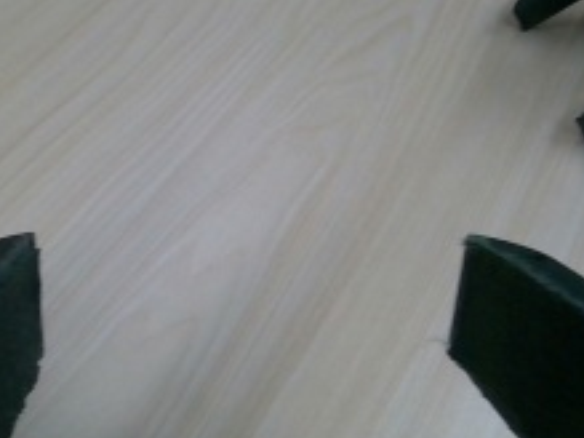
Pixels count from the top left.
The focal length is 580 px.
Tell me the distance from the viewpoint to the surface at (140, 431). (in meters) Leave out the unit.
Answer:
0.227
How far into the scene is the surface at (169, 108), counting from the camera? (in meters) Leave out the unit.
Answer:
0.317
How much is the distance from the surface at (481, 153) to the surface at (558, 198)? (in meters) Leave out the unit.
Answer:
0.044
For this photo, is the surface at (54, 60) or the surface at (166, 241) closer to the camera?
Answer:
surface at (166, 241)
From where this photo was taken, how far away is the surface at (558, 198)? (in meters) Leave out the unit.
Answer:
0.319
